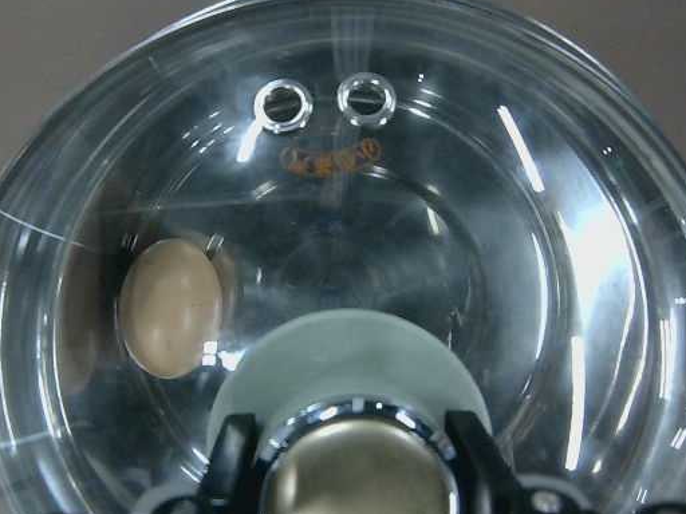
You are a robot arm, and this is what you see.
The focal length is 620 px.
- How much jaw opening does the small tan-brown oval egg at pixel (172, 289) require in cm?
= 4.1
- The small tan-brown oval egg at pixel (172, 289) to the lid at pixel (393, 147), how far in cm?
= 10.8
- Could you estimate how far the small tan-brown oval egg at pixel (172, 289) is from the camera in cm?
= 25.6
